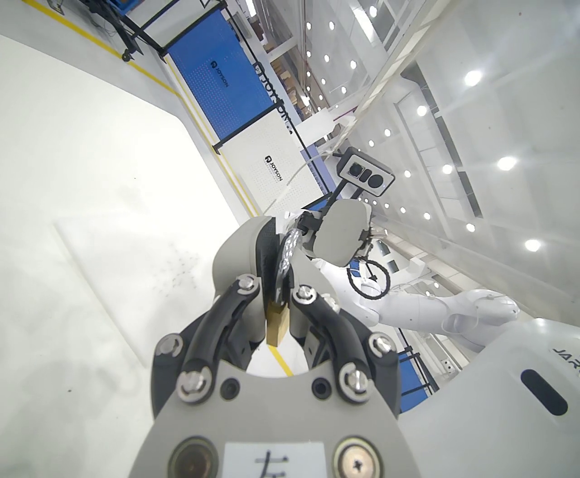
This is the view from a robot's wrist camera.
**With the lock near (x=277, y=323) as zero, what's the depth of the point at (x=303, y=131)?**
4.83 meters

**Who's closer to the camera, the point at (x=436, y=119) or the point at (x=262, y=139)?**
the point at (x=262, y=139)

**What's the distance between the lock near (x=277, y=323) and the point at (x=201, y=142)?**
3.14 meters

**Say the depth of the point at (x=292, y=10).**
4.64 meters

**What distance is there between the point at (x=292, y=10) and the point at (x=436, y=119)?**
4.08 meters

**Please determine how far apart the point at (x=303, y=131) and the point at (x=488, y=138) are.**
3.46 meters

**Which one is farther, camera-wise: the point at (x=90, y=379) or the point at (x=488, y=138)?**
the point at (x=488, y=138)

